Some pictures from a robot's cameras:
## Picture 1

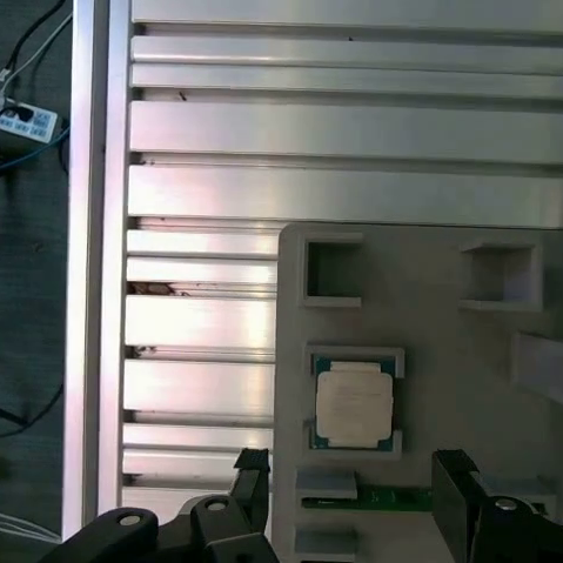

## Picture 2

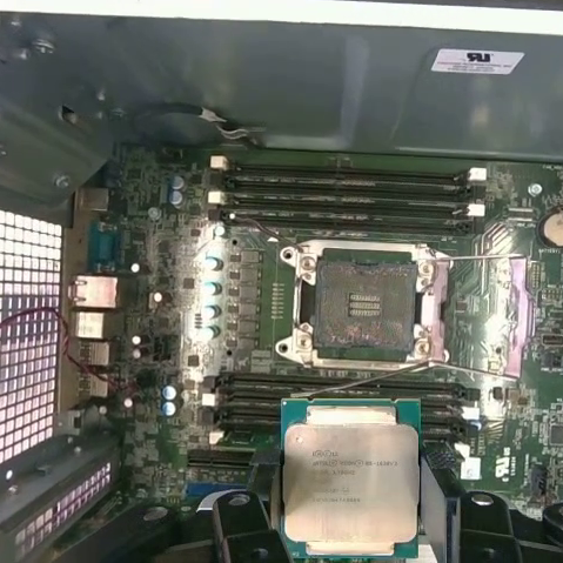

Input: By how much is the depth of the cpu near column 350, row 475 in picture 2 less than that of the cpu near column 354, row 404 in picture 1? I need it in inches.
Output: 4.7 inches
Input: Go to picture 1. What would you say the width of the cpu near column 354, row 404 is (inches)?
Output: 1.7 inches
